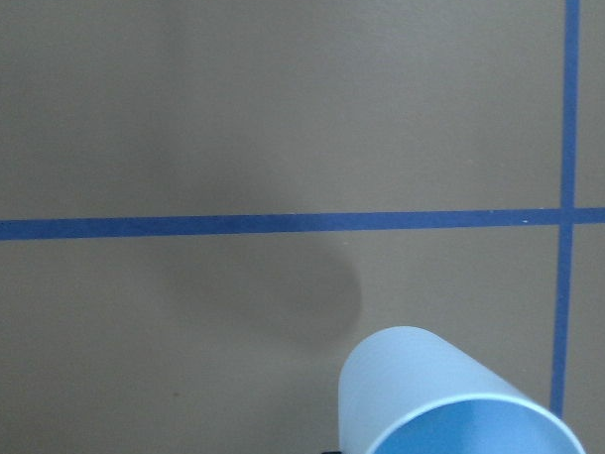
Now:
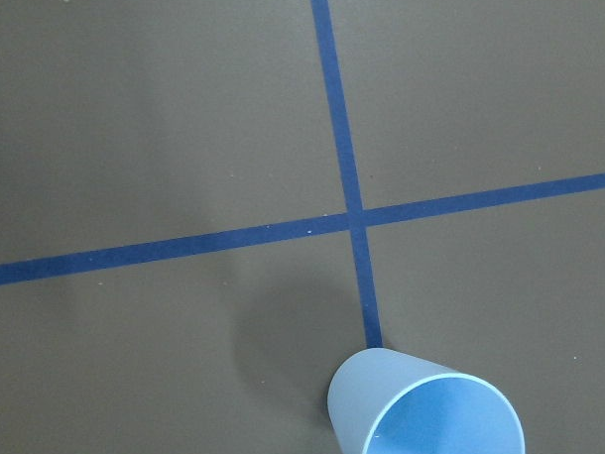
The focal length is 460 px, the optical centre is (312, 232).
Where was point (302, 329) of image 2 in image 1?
[503, 309]
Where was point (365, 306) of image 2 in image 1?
[560, 297]
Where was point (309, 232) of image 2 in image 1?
[525, 222]
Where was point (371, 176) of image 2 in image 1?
[587, 178]
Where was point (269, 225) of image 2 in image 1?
[492, 210]
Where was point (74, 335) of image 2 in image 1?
[318, 284]
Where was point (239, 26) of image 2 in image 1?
[499, 20]
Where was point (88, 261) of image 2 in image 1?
[339, 220]
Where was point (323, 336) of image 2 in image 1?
[520, 318]
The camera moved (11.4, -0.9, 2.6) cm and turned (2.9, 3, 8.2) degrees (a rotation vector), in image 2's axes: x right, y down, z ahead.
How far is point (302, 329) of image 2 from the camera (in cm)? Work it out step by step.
In image 1: (503, 309)
Lens distortion: small
Without the rotation = (503, 309) rotated by (-2.9, -3, -8.2) degrees = (487, 305)
Shift in x = 487 - 302 = 185 px
Pixels from centre = 487 - 312 = 175 px
Depth = (focal length * move right - pixels from centre * move ahead) / shift = (460 * 11.4 - 175 * 2.6) / 185 = (5244 - 455) / 185 = 4789 / 185 = 25.9 cm
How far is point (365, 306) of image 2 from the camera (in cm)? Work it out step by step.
In image 1: (560, 297)
Lens distortion: small
Without the rotation = (560, 297) rotated by (-2.9, -3, -8.2) degrees = (539, 285)
Shift in x = 539 - 365 = 174 px
Pixels from centre = 539 - 312 = 227 px
Depth = (focal length * move right - pixels from centre * move ahead) / shift = (460 * 11.4 - 227 * 2.6) / 174 = (5244 - 590.2) / 174 = 4653.8 / 174 = 26.7 cm
